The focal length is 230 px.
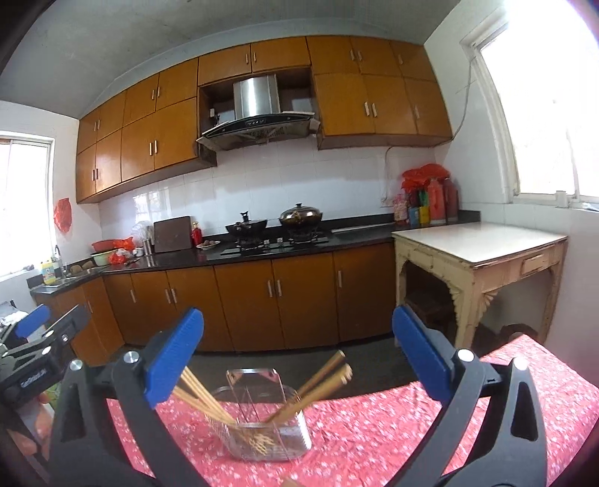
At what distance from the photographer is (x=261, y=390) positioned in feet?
0.990

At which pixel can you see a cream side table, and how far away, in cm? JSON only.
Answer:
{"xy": [483, 244], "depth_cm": 72.0}

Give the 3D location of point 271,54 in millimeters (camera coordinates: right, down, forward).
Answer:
(-207, -1467, 1317)

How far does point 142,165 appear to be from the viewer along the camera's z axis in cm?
145.5

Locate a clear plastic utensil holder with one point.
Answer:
[268,420]

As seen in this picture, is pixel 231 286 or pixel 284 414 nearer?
pixel 284 414

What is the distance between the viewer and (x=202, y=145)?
4.934ft

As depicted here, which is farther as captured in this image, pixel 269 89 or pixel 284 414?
pixel 269 89

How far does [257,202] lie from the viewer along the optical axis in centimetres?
186.2

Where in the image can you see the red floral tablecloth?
(374, 442)

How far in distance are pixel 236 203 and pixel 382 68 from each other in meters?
1.656

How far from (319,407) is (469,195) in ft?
5.882

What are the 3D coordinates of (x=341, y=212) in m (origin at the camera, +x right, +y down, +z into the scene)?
(0.354, -0.264, 1.873)

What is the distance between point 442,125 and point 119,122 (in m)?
2.781

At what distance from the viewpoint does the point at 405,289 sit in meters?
1.289

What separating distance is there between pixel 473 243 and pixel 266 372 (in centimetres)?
92.4

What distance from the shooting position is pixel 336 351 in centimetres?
145.0

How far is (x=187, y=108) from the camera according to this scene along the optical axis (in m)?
1.387

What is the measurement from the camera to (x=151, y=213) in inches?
74.10

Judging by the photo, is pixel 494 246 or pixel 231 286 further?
pixel 231 286
